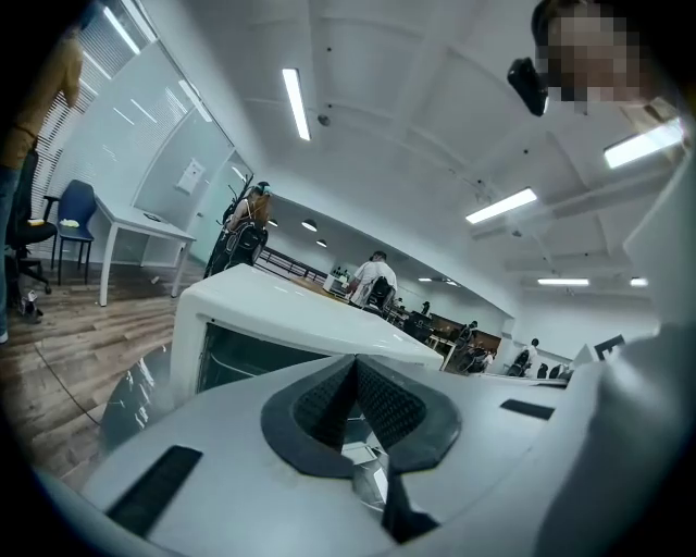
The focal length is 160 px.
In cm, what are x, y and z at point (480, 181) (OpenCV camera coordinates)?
(234.9, -173.8, 228.9)

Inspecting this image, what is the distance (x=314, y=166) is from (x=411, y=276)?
3.659m

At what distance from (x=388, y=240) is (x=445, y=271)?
1.556 meters

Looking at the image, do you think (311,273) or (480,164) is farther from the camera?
(311,273)

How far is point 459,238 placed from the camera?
11.667 ft

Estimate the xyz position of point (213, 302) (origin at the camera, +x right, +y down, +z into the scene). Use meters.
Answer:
(-0.115, 0.023, 0.113)

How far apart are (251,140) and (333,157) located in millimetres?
1721

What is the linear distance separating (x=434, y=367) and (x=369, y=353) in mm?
177

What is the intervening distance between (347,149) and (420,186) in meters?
1.708

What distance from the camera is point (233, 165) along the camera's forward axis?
2.355 meters

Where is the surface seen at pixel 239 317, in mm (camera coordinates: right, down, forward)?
(-96, 35, 123)

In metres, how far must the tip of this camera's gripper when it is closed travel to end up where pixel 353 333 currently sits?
0.102

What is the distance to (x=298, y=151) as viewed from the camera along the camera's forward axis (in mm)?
3058

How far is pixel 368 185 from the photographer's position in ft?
10.915

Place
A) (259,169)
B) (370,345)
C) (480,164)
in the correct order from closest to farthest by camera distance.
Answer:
(370,345) → (480,164) → (259,169)

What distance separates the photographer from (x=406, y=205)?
3420 millimetres

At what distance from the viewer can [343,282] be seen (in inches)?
102.39

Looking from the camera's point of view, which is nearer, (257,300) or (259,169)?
(257,300)

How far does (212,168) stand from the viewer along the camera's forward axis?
6.383 feet

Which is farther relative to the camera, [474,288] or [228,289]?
[474,288]

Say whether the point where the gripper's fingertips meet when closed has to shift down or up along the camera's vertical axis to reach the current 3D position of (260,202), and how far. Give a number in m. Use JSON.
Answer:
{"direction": "up", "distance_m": 0.787}

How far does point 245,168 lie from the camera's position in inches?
105.50

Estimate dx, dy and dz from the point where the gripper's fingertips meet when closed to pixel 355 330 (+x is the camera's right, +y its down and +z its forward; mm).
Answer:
(-3, 25, 119)

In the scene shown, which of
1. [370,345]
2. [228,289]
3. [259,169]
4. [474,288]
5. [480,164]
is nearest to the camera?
[228,289]

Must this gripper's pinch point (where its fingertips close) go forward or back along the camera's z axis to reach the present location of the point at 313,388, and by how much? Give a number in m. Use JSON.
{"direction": "back", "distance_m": 0.044}

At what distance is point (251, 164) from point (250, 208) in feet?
8.152

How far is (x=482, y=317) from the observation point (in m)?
4.202
